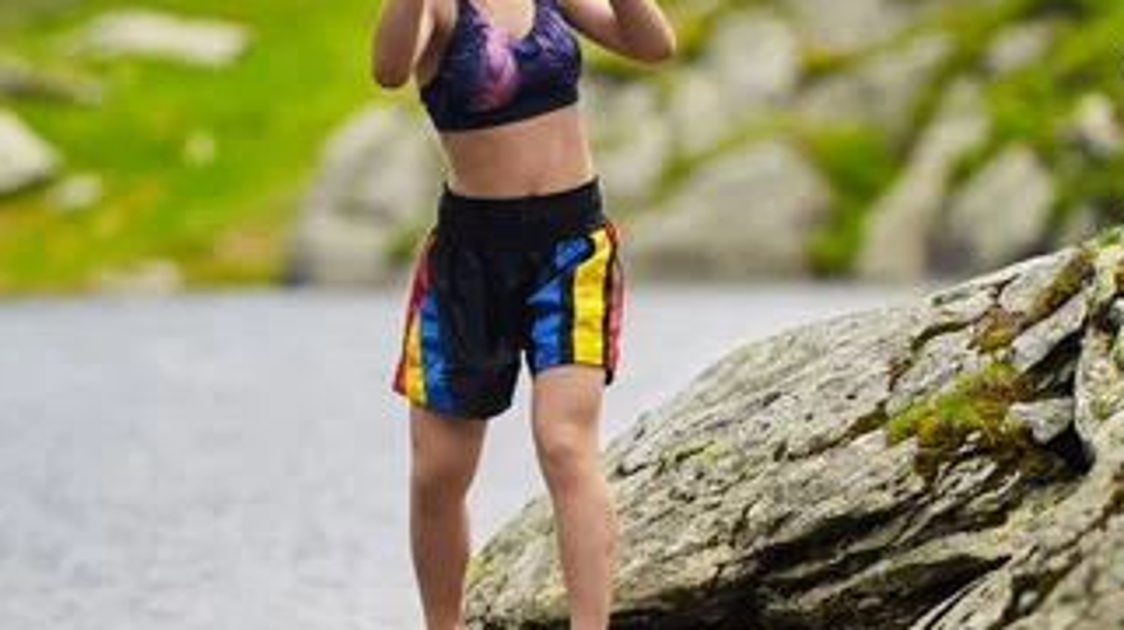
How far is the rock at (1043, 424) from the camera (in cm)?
1064.1
